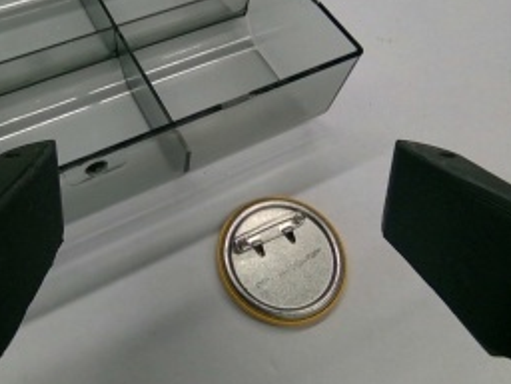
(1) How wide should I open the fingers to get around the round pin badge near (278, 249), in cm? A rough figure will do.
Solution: About 4 centimetres across.
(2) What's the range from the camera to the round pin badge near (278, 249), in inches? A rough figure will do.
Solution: Somewhere near 6 inches.
